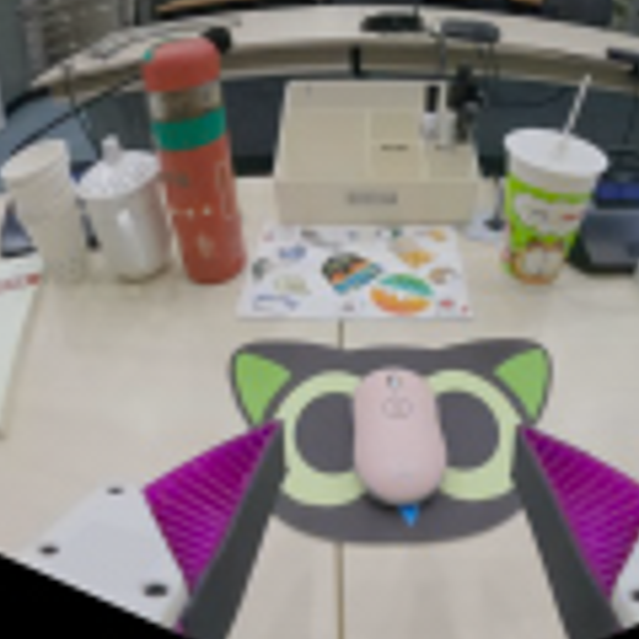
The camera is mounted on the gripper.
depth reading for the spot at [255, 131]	65.3 inches.
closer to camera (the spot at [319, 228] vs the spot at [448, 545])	The spot at [448, 545].
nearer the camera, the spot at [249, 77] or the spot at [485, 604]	The spot at [485, 604].
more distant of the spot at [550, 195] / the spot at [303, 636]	The spot at [550, 195].
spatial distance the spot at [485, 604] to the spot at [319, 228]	15.8 inches.
